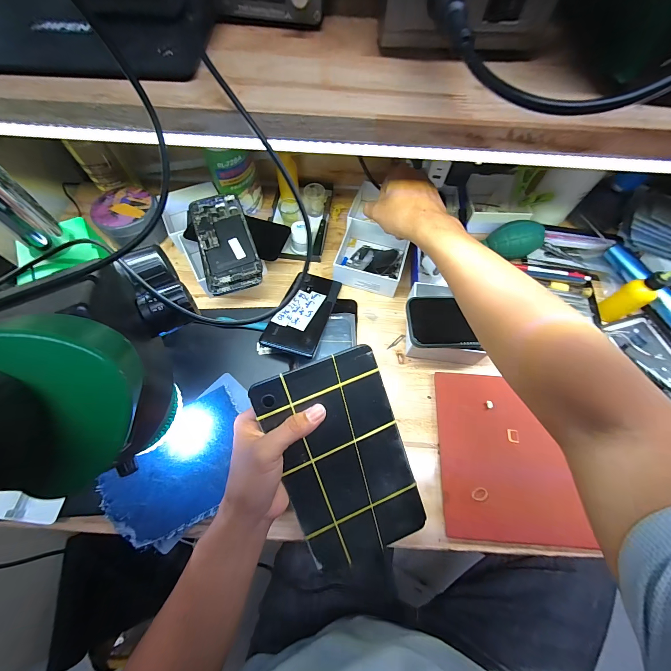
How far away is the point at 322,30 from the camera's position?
0.748 feet

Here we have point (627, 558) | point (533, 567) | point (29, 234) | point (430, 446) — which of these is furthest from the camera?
point (533, 567)

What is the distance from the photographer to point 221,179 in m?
0.481

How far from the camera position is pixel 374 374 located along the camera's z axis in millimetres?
294

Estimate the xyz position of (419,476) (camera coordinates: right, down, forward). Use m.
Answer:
(0.105, 0.175, 0.371)

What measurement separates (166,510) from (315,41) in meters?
0.457

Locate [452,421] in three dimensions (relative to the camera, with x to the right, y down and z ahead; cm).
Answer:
(15.5, 11.4, 39.4)

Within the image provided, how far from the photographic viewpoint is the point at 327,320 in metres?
0.431

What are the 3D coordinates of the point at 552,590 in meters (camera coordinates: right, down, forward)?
(0.326, 0.383, 0.448)

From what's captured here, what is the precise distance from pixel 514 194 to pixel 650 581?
0.562 m

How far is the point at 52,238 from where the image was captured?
9.87 inches

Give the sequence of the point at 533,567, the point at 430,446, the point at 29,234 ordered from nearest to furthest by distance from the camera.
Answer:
the point at 29,234 < the point at 430,446 < the point at 533,567

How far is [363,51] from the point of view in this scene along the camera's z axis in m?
0.218

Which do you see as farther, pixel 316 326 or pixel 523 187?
pixel 523 187

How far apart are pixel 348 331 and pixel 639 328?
1.451ft

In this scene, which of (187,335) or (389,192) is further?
(187,335)

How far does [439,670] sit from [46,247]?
473 millimetres

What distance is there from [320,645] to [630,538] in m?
0.296

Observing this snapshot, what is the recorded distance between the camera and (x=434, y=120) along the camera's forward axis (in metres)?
0.185

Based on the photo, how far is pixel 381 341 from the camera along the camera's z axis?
448 millimetres

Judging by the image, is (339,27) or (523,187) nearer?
(339,27)

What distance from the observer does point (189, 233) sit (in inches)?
18.28

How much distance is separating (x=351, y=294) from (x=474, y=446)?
0.276 meters
